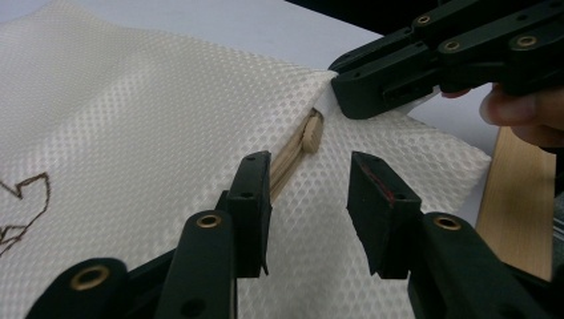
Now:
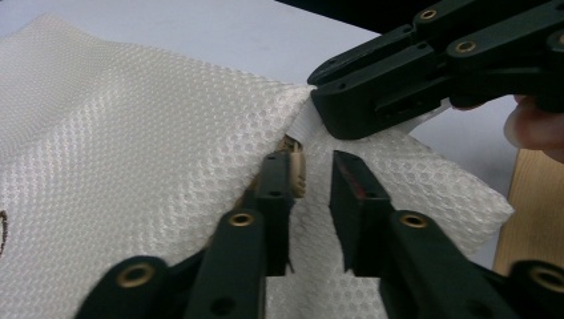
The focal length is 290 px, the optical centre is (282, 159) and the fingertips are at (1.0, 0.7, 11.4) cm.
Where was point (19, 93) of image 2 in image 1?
[40, 72]
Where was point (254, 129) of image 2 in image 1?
[283, 108]
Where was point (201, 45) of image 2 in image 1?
[213, 35]
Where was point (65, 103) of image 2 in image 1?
[92, 82]
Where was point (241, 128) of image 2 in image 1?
[271, 107]
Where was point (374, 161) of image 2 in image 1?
[384, 140]
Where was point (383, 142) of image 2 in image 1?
[388, 121]
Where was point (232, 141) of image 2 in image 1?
[264, 117]
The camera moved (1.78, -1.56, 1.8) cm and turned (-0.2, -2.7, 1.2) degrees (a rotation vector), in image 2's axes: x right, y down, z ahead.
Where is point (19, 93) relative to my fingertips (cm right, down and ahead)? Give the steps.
In image 1: (40, 72)
Lens distortion: small
With the camera's turn undone = (40, 72) rotated by (0.2, 2.7, -1.2) degrees = (60, 79)
Parallax in x = 60 - 19 = 41 px
Pixels from centre = 60 - 282 = -222 px
Depth = (focal length · move right - pixels from centre · move ahead) / parallax = (290 · 1.78 - (-222) · 1.8) / 41 = (516.2 - (-399.6)) / 41 = 915.8 / 41 = 22.3 cm
Right of the camera ≈ -20.5 cm
Down from the camera ≈ -5.1 cm
Offset = (right, down, depth) - fingertips = (-20.5, -5.1, 22.3) - (1.0, 0.7, 11.4) = (-21.5, -5.8, 10.9) cm
Would closing now pinch that exact spot? no
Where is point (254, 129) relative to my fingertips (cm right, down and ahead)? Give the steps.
In image 1: (283, 108)
Lens distortion: small
With the camera's turn undone = (283, 108) rotated by (0.2, 2.7, -1.2) degrees = (296, 107)
Parallax in x = 296 - 254 = 42 px
Pixels from centre = 296 - 282 = 14 px
Depth = (focal length · move right - pixels from centre · move ahead) / parallax = (290 · 1.78 - 14 · 1.8) / 42 = (516.2 - 25.2) / 42 = 491 / 42 = 11.7 cm
Right of the camera = (x - centre x) · depth / focal length = (254 - 282) · 11.7 / 290 = -1.1 cm
Down from the camera = (y - centre y) · depth / focal length = (129 - 159) · 11.7 / 290 = -1.2 cm
Offset = (right, down, depth) - fingertips = (-1.1, -1.2, 11.7) - (1.0, 0.7, 11.4) = (-2.1, -1.9, 0.3) cm
Would closing now pinch that exact spot? maybe
